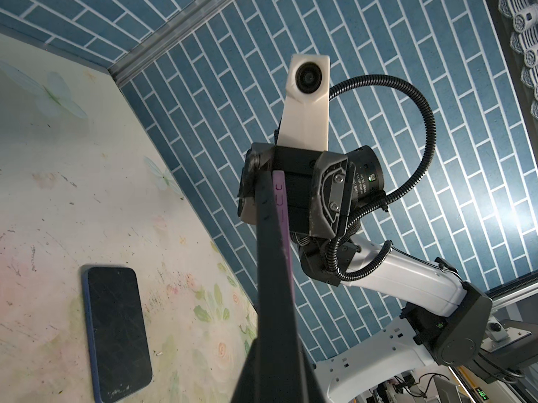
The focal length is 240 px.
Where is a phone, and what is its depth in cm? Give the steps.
Location: (117, 341)
Endpoints: (88, 336), (145, 330)
Apparent size = sqrt((145 - 88)**2 + (336 - 330)**2) = 57 px
Real size ~ 6.9 cm
Depth = focal length * real size / apparent size = 240 * 6.9 / 57 = 29.1 cm
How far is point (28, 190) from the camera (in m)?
0.288
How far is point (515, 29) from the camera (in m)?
0.547
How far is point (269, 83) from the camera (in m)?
0.616
